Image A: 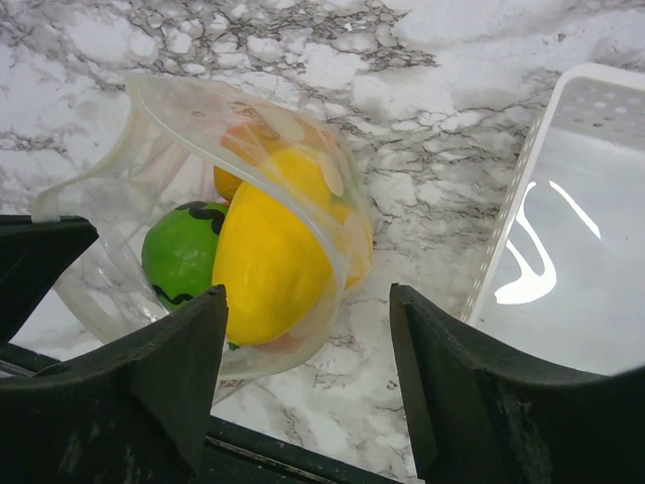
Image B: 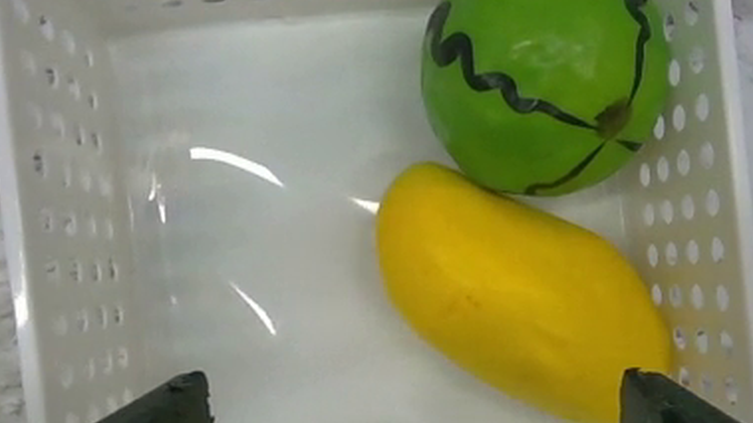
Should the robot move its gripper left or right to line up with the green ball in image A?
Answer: left
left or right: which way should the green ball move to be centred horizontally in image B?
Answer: left
